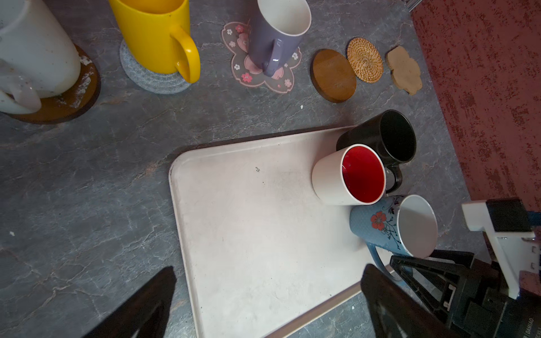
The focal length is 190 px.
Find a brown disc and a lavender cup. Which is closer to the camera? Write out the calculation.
Brown disc: at (331, 71), depth: about 39.5 cm
Lavender cup: at (280, 20), depth: about 33.1 cm
Compare the depths: 33.1 < 39.5
Closer: lavender cup
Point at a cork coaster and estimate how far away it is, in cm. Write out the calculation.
Location: (363, 55)
Edge pixels: (354, 38), (376, 81)
Apparent size = sqrt((376 - 354)^2 + (81 - 38)^2) = 48 px
Real size: about 10.8 cm
Depth = focal length * real size / apparent size = 190 * 10.8 / 48 = 42.8 cm
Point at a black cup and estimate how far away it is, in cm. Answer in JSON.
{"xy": [391, 122], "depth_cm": 32.3}
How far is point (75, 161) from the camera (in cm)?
23.4
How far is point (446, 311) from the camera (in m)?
0.215
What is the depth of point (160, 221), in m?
0.253
